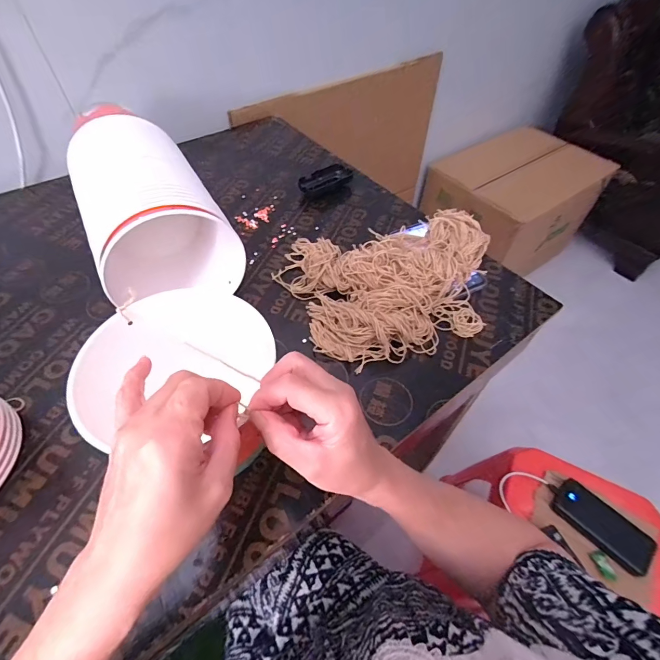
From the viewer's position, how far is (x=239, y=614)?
0.512m

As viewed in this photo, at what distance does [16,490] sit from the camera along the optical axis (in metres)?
0.361

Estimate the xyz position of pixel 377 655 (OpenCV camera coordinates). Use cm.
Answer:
(3.6, 24.6, 27.0)

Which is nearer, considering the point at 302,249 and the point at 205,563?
the point at 205,563

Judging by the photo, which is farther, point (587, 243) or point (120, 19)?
point (587, 243)

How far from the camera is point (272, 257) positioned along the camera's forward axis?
1.913 feet

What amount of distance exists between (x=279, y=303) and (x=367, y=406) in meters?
0.200

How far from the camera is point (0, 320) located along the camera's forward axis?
494mm

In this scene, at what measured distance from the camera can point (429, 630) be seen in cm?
28.6

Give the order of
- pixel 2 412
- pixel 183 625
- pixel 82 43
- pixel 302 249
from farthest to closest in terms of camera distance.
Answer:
pixel 82 43, pixel 302 249, pixel 2 412, pixel 183 625

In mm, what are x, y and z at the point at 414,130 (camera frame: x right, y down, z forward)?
(351, -828, 1481)

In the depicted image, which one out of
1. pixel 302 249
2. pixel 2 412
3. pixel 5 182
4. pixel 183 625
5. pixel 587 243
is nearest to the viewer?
pixel 183 625

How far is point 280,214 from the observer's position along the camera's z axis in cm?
66.0

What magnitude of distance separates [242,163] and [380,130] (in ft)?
3.436

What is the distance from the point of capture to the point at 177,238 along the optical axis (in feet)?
1.769

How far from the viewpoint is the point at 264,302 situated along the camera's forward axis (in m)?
0.522

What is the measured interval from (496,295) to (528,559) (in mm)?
352

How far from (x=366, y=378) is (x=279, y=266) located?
237mm

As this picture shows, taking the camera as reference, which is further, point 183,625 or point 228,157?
point 228,157

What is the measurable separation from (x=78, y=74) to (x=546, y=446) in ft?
6.946

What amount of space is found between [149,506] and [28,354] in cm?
40.8

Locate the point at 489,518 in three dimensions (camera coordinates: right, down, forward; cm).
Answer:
(15.2, 18.0, 34.0)

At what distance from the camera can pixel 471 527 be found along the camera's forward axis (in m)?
0.324
